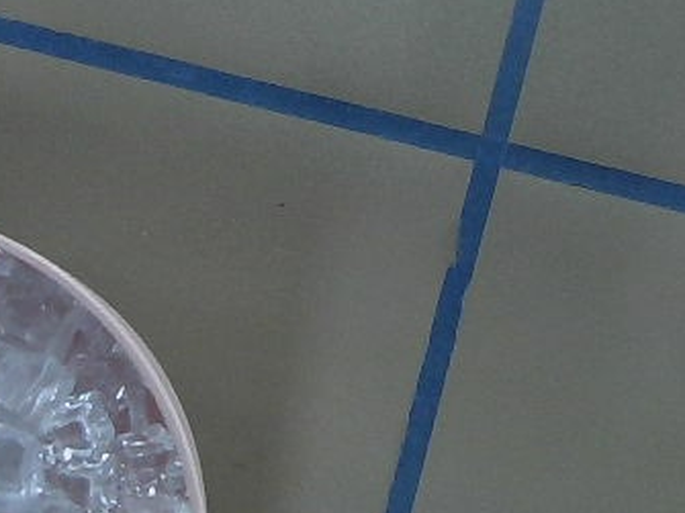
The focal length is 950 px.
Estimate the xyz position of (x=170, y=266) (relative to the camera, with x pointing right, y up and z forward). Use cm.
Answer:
(-6.6, -0.4, 36.3)

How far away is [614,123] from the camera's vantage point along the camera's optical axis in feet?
1.160

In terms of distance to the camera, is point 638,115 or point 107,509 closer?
point 107,509

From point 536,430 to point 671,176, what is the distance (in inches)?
4.27

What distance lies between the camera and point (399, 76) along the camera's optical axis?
0.358 metres

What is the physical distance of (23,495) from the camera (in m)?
0.310

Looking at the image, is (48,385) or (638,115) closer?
(48,385)

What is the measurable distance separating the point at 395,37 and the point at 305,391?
0.139 m

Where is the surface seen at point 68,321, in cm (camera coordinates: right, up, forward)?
(-8.8, -2.1, 30.8)

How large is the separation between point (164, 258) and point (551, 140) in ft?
0.504

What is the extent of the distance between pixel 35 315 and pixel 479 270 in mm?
159

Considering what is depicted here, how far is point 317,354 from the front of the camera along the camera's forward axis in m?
0.361

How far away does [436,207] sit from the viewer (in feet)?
1.173

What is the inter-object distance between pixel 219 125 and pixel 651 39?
0.166m

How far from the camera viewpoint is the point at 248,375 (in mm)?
362

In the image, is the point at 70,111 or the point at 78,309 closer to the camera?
the point at 78,309

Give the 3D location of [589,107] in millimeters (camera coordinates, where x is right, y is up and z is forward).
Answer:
(93, 56, 354)

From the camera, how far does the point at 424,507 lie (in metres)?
0.359

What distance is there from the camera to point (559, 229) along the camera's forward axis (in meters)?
0.355

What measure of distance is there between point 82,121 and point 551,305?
19.2 centimetres

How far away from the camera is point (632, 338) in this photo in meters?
0.354
